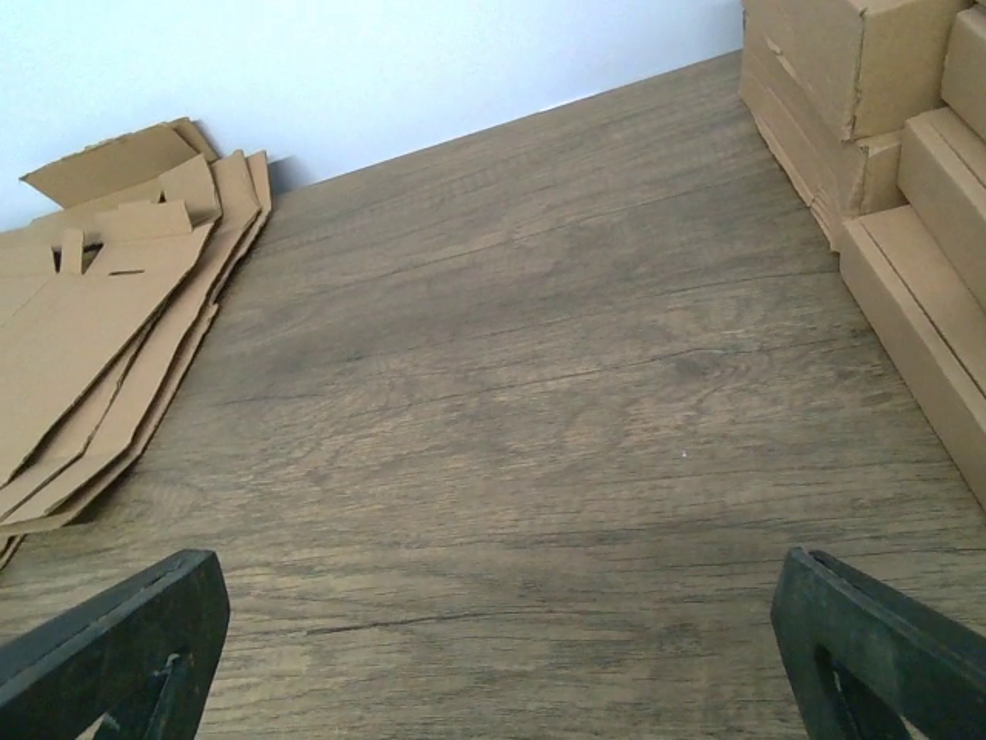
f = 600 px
fingers closest to the shallow brown cardboard box at (946, 392) or the paper box at (843, 178): The shallow brown cardboard box
